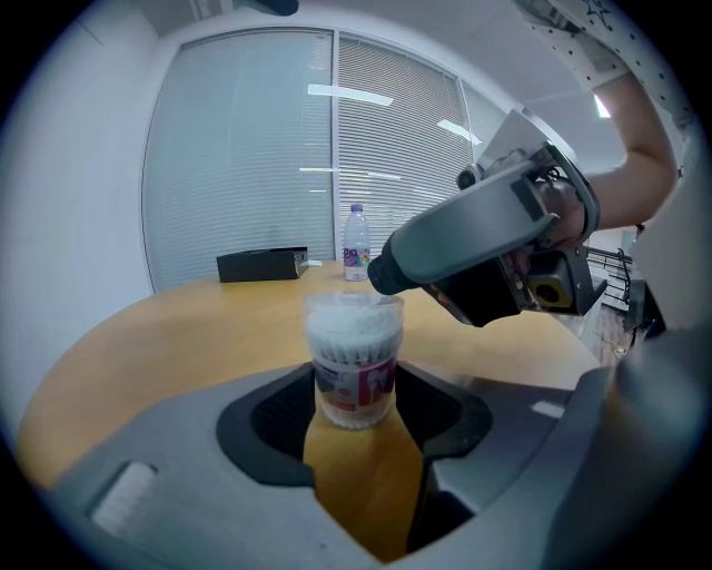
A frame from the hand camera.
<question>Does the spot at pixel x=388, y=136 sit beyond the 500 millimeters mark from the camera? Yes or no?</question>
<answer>yes</answer>
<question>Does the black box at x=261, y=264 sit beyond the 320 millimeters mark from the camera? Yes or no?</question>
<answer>yes</answer>
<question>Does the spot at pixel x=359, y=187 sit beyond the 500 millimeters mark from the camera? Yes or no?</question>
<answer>yes</answer>
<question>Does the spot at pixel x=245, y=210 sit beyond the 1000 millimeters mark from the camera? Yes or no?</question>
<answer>no</answer>
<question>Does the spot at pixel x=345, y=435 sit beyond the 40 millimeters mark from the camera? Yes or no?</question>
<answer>yes</answer>
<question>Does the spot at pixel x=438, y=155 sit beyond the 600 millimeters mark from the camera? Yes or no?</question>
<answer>yes</answer>
